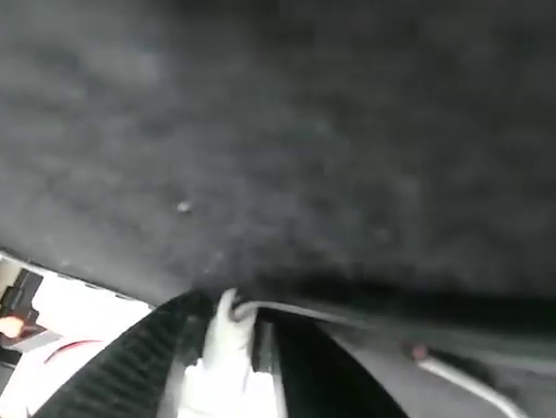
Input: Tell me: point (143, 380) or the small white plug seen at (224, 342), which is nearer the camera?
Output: point (143, 380)
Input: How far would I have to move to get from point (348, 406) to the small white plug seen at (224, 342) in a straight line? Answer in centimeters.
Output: about 3.9 cm
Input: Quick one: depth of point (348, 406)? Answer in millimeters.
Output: about 88 mm
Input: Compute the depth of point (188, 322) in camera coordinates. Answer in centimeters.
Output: about 11.2 cm
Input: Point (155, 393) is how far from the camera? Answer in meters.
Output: about 0.088 m
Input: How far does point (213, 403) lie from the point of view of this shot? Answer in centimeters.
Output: about 12.6 cm
